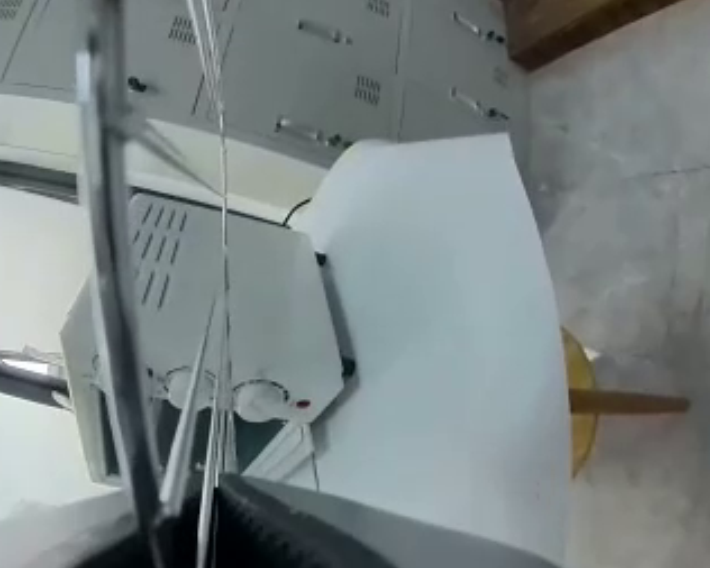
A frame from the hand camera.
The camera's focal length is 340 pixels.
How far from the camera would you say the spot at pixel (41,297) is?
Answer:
1.052 m, roughly.
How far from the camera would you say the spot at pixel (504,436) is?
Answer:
0.207 m, roughly.
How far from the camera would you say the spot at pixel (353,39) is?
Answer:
0.795 m, roughly.
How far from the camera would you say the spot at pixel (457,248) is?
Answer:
0.295 m, roughly.
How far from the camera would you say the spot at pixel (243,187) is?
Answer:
0.987 m, roughly.
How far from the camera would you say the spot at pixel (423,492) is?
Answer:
0.231 m, roughly.
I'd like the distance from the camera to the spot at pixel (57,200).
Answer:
Around 1.093 m.
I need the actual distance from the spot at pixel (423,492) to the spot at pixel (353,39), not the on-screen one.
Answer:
The distance is about 0.943 m.
